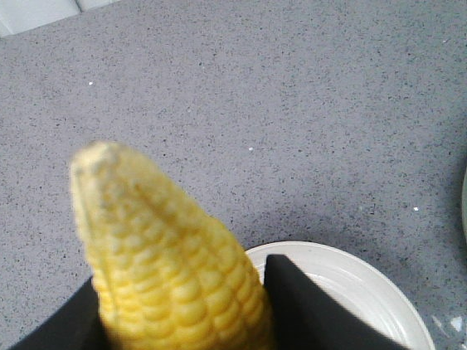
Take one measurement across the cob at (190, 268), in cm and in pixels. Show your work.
Real span ≈ 3.6 cm
Edge pixels: (97, 293), (244, 254)
Span in pixels = √((244 − 97)² + (293 − 254)²) = 152 px
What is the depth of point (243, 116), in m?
0.445
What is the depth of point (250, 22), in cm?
49.2
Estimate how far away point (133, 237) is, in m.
0.082
